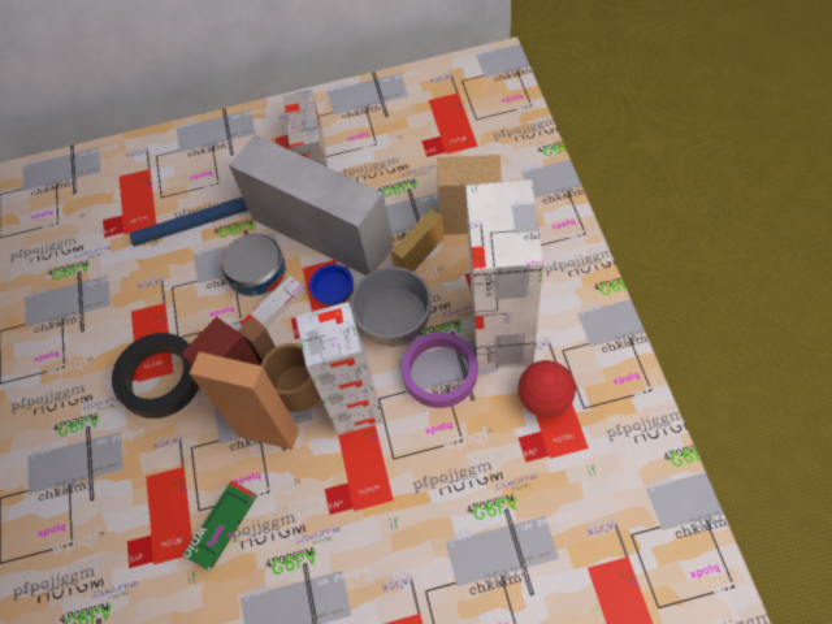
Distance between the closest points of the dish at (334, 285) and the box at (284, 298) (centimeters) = 0.8
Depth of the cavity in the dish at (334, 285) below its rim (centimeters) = 1.2
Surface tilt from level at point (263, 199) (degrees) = 90
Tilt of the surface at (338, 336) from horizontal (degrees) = 0
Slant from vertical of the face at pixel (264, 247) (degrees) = 90
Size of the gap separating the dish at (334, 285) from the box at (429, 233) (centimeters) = 5.7
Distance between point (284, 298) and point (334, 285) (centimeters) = 7.1
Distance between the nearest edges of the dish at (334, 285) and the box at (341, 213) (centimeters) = 0.9
